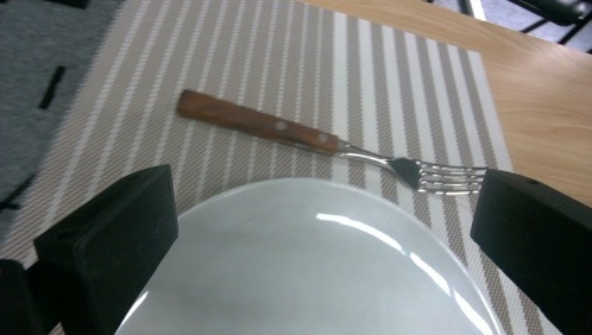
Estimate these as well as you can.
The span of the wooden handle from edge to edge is 14 millimeters.
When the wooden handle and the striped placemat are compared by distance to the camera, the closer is the wooden handle.
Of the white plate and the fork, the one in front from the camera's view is the white plate.
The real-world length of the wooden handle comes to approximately 100 millimeters.
